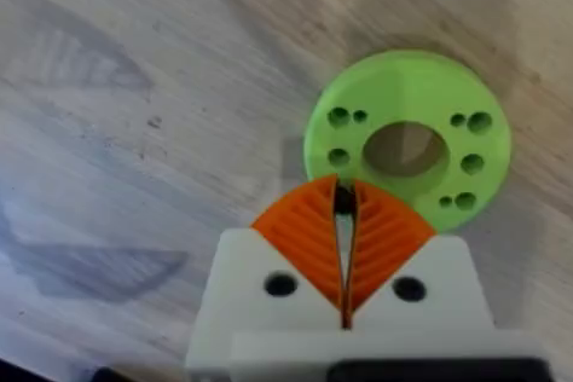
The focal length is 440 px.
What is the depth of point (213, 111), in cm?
21.0
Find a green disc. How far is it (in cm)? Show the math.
Pixel: (405, 85)
Opposite edges: (321, 95), (507, 170)
Apparent span = sqrt((507 - 321)^2 + (170 - 95)^2) = 201 px
Physical span: about 8.5 cm
Depth = focal length * physical span / apparent span = 440 * 8.5 / 201 = 18.6 cm
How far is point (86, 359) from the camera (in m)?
0.31
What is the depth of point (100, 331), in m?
0.29
